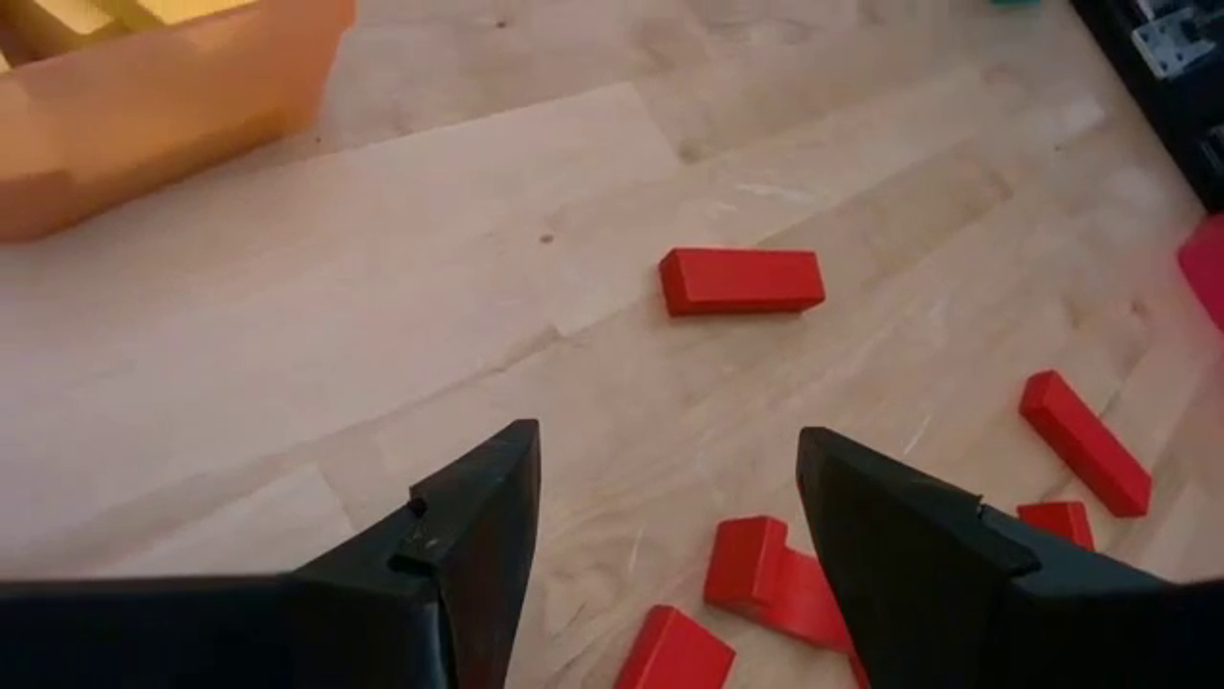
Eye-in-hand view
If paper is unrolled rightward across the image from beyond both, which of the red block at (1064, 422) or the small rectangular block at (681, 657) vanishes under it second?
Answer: The red block
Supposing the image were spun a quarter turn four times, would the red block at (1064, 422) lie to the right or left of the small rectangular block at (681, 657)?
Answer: Right
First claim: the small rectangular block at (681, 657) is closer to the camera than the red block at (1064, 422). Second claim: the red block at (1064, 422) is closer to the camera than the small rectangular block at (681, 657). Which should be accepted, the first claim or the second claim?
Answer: The first claim
